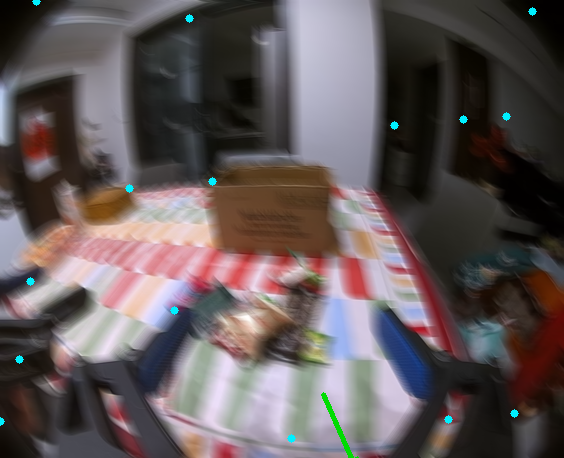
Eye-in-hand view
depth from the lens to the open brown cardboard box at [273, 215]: 39.0 centimetres
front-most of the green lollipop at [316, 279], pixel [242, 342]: Pixel [242, 342]
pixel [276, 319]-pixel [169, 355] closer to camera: Pixel [169, 355]
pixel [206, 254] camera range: 44.5 centimetres
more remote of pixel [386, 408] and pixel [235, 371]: Pixel [235, 371]
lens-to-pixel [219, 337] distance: 25.6 centimetres
